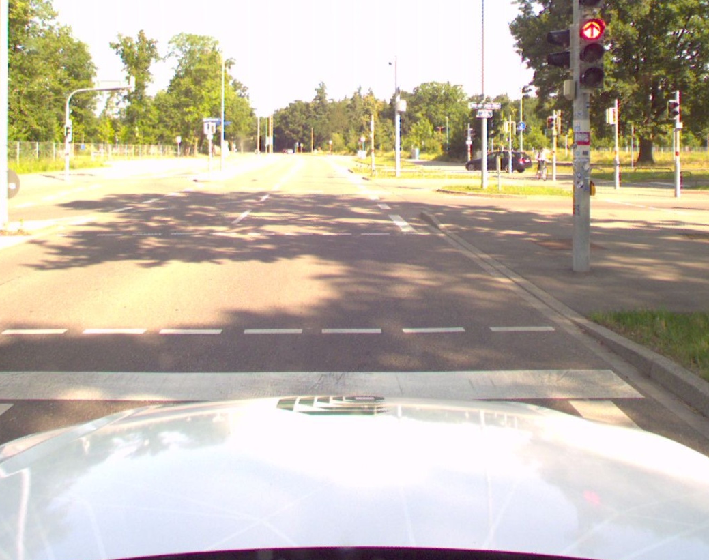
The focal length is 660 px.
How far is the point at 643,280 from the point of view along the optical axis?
24.9 feet

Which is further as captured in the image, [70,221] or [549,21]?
[549,21]

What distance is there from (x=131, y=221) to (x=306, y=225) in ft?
13.2

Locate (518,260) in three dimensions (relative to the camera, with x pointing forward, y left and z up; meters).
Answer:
(8.92, -2.12, 0.28)

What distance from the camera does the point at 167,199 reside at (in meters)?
20.5

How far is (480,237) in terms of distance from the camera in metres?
11.3

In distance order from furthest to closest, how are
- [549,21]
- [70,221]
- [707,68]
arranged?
[549,21], [707,68], [70,221]

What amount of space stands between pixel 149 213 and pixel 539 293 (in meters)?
11.2

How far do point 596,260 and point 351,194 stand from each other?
44.0ft

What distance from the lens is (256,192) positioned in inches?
939

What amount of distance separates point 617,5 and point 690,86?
8.09m

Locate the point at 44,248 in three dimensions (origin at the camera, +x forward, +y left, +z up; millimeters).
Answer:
(10336, 4928, 484)

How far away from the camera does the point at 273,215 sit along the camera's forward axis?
15263 millimetres

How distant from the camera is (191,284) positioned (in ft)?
24.8

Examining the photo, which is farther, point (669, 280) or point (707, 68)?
point (707, 68)

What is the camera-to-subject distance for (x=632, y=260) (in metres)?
8.92

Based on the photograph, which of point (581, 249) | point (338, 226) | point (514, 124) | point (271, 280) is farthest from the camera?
point (514, 124)

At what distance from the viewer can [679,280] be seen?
766 cm

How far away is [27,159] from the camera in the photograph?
48.5 meters

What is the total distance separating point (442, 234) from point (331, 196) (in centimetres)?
975

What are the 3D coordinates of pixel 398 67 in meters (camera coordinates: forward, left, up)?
(31.93, -2.17, 10.44)

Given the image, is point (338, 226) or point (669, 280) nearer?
point (669, 280)

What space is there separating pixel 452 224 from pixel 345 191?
10965mm
